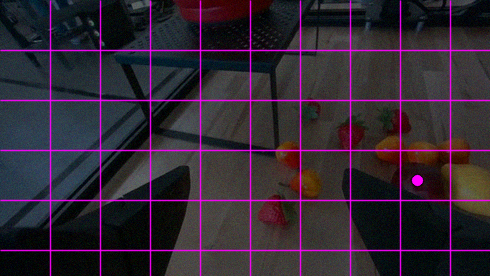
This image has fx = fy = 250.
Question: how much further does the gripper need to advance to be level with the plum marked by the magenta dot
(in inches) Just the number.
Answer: 4.5

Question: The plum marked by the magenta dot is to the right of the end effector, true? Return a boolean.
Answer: True

